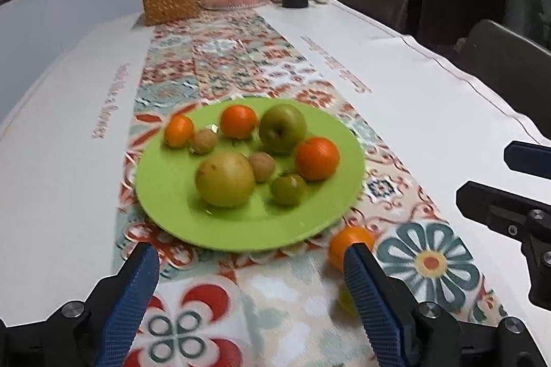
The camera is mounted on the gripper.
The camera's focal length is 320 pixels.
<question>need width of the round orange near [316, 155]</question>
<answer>4.0 cm.</answer>
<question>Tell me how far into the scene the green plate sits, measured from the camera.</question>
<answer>27.3 cm.</answer>
